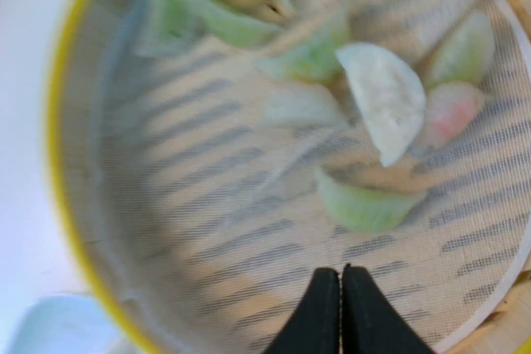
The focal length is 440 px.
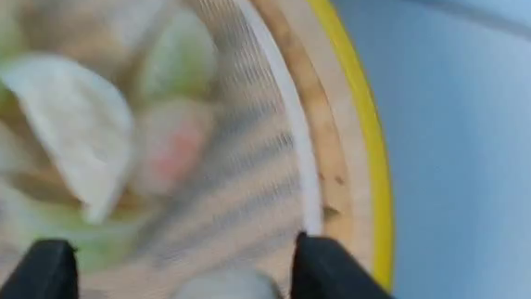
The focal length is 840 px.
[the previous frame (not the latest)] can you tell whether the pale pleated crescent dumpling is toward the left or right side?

right

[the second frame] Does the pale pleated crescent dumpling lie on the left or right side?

left

